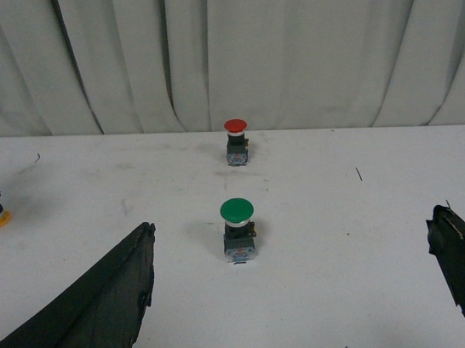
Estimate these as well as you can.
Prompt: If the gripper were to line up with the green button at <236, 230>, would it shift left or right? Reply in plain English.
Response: In this image, the green button at <236, 230> sits on the gripper's left.

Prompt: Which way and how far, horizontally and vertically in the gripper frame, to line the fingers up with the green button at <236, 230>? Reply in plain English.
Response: The in-plane displacement from the gripper axis to the green button at <236, 230> amounts to 2.7 centimeters to the left and 21.8 centimeters down.

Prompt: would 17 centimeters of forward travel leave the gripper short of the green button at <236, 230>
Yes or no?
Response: yes

